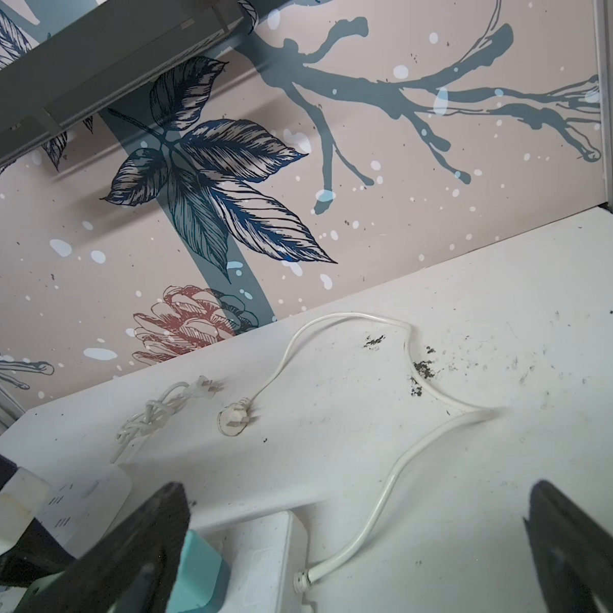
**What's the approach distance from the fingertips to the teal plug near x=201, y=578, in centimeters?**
Close to 5.1 centimeters.

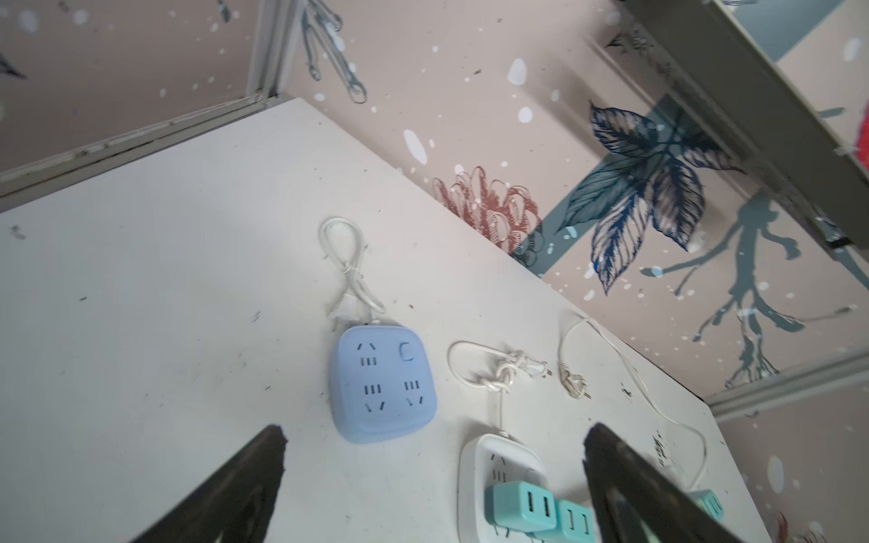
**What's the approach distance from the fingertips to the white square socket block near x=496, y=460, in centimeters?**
Close to 12.6 centimeters.

